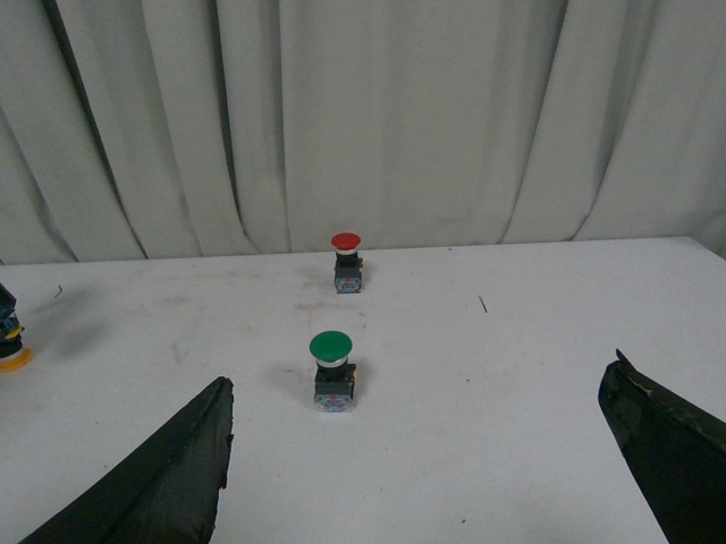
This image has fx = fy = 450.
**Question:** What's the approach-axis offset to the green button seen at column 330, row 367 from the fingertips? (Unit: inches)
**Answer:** 8.9 in along the approach axis.

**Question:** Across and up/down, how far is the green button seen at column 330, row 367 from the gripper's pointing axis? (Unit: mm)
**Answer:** The gripper should go 38 mm left and 196 mm down.

